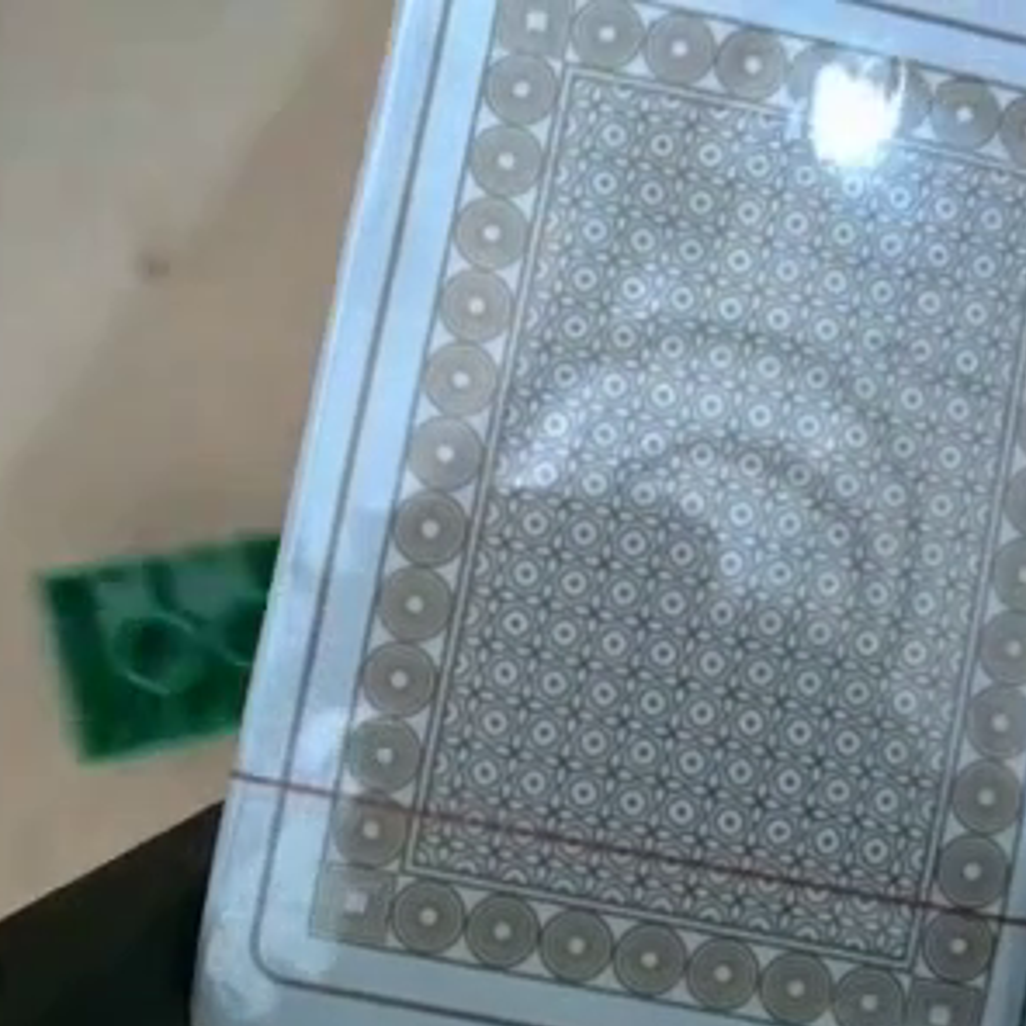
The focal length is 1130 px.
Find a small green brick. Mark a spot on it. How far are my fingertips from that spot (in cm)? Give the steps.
Where the fingertips would meet: at (615, 831), depth ≈ 11.0 cm
Small green brick: at (150, 618), depth ≈ 18.1 cm
Ahead = object depth − fingertip depth = 18.1 − 11.0 = 7.1 cm
Right of the fingertips ≈ -6.8 cm
Down from the fingertips ≈ -2.2 cm
Distance = √(ahead² + right² + down²) = √(7.1² + (-6.8)² + (-2.2)²) = 10.1 cm
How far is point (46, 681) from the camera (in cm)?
20.1
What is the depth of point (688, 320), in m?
0.084
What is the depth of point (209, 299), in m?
0.199
